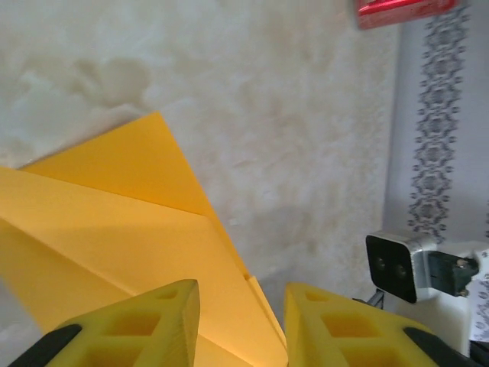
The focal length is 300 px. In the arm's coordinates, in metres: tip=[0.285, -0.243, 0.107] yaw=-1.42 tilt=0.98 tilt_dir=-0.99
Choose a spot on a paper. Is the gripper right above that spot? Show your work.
Paper: at (115, 222)
Where the gripper would land: (108, 248)
Gap right in the image ≈ 0.005 m
Gap up in the image ≈ 0.011 m
Image right, in the arm's axes = (cos(yaw), sin(yaw)) = (cos(-1.42), sin(-1.42)) = (0.150, -0.989)
Image up, in the arm's axes = (-sin(yaw), cos(yaw)) = (0.989, 0.150)
Move = gap right × image right + gap up × image up = 0.005 × (0.150, -0.989) + 0.011 × (0.989, 0.150) = (0.012, -0.003) m
New position = tip + move = (0.285, -0.243) + (0.012, -0.003) = (0.297, -0.246) m
Length of the move = √(0.012² + (-0.003)²) = 0.012 m
Lined up (within 0.02 m)? 0.012 < 0.02, so yes
